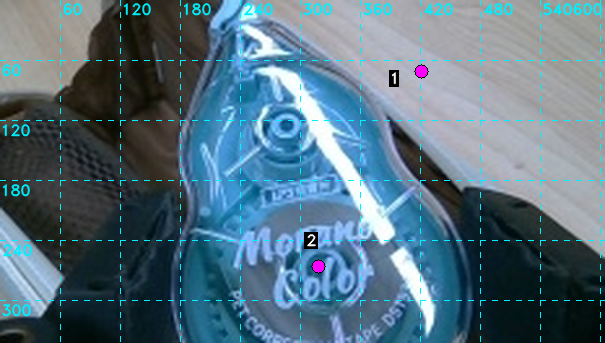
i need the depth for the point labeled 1 29.0 cm
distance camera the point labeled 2 8.0 cm
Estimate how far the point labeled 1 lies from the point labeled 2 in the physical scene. 22.7 cm
